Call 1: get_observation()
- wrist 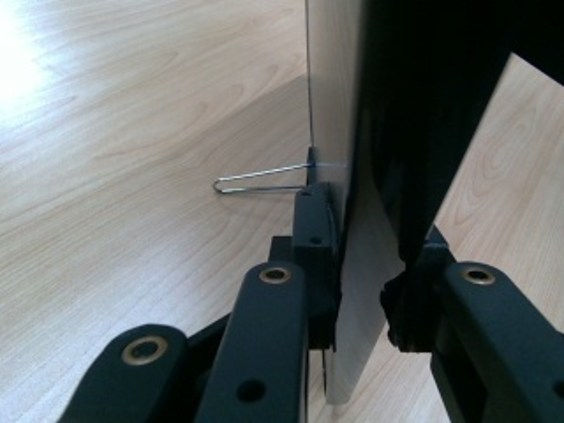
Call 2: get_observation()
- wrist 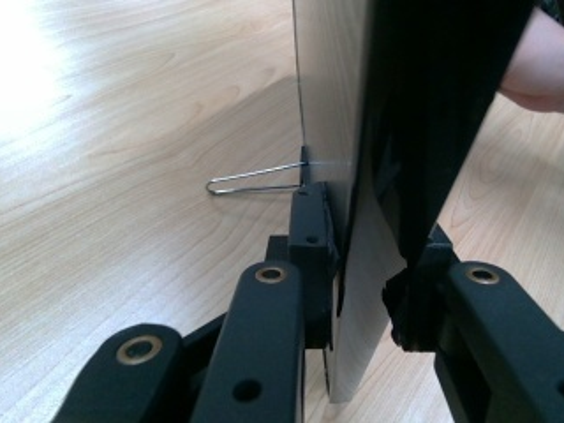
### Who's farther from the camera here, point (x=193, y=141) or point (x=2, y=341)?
Point (x=193, y=141) is further.

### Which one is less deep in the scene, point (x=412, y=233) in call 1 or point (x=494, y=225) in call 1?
Pretty sure it's point (x=412, y=233) in call 1.

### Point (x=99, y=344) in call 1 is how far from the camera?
That's 212 mm.

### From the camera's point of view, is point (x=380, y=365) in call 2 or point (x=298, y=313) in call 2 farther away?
Point (x=380, y=365) in call 2, by depth.

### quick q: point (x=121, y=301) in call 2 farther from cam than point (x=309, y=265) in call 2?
Yes

